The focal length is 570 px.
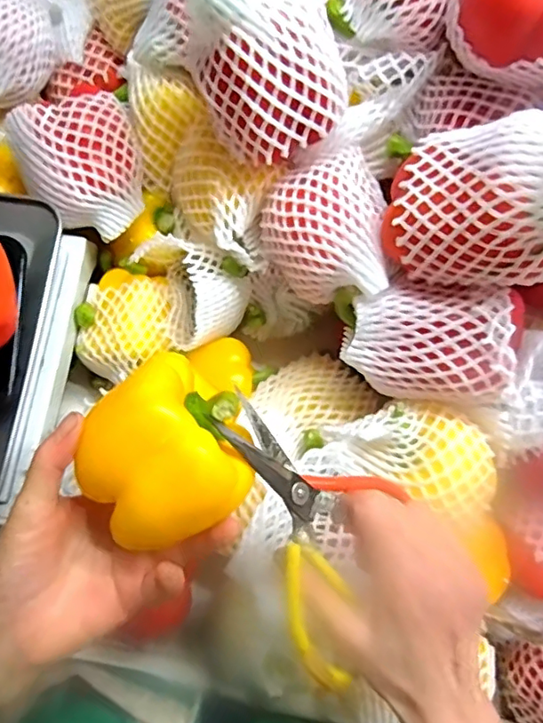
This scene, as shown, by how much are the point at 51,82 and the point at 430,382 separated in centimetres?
42.2

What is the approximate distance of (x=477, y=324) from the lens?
0.356 m

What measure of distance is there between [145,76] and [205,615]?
42.2 cm

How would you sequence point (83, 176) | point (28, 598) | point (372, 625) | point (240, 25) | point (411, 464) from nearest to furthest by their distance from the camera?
point (28, 598) → point (372, 625) → point (240, 25) → point (411, 464) → point (83, 176)

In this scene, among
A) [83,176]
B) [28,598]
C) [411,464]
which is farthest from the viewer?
[83,176]

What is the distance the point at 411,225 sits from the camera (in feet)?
1.150

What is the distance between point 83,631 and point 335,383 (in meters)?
0.253

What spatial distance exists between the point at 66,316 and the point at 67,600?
23.5 centimetres

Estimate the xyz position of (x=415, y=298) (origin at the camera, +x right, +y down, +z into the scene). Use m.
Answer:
(0.092, -0.041, 0.376)

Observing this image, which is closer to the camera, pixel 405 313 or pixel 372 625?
pixel 372 625

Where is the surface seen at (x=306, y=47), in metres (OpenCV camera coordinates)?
(0.020, -0.188, 0.344)

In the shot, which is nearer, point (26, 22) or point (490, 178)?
point (490, 178)

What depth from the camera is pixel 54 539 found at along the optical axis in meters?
0.282

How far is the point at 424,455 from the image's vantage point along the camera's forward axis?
38.2 centimetres

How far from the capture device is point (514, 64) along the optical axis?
344 millimetres

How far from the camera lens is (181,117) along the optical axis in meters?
0.444

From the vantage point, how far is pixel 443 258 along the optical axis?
34.8cm

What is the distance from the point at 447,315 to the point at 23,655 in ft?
0.994

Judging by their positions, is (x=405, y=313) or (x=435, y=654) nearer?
(x=435, y=654)

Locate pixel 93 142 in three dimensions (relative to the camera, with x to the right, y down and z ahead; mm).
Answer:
(-134, -165, 420)

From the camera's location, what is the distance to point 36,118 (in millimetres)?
410

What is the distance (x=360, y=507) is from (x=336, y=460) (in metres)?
0.080

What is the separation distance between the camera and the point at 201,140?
1.375 feet
